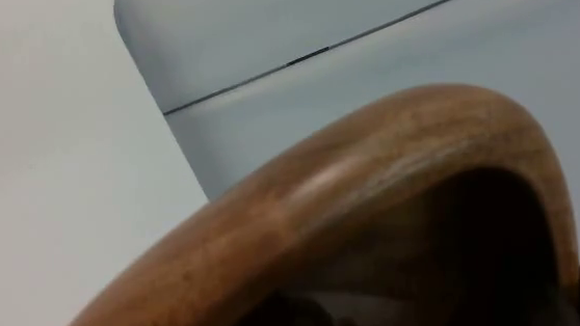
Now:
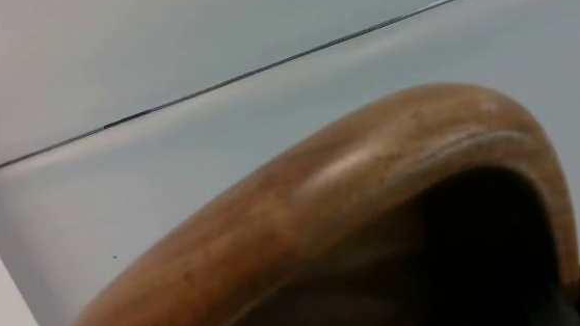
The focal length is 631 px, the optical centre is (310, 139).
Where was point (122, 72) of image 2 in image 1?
[302, 7]
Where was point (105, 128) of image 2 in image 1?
[288, 65]
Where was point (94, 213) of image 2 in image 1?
[279, 146]
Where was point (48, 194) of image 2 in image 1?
[238, 127]
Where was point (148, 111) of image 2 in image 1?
[327, 46]
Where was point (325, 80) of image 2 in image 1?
[518, 7]
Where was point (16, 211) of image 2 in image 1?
[212, 141]
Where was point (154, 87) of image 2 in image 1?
[333, 22]
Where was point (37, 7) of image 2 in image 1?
out of view
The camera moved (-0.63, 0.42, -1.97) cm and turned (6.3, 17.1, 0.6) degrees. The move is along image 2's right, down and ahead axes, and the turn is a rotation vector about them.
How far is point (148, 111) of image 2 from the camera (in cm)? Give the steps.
Same point in image 1: (327, 46)
Lens distortion: small
Without the rotation = (327, 46) rotated by (-6.3, -17.1, -0.6) degrees = (134, 115)
Parallax in x = 134 - 148 = -14 px
Pixels from centre = 134 - 310 = -176 px
Depth = (focal length * move right - pixels from centre * move ahead) / parallax = (631 * (-0.63) - (-176) * (-1.97)) / (-14) = (-397.53 - 346.72) / (-14) = -744.25 / (-14) = 53.2 cm
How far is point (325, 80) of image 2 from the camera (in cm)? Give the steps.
Same point in image 1: (518, 7)
Lens distortion: small
Without the rotation = (518, 7) rotated by (-6.3, -17.1, -0.6) degrees = (320, 82)
Parallax in x = 320 - 325 = -5 px, too small to triangulate
Depth by eye: about 49.9 cm
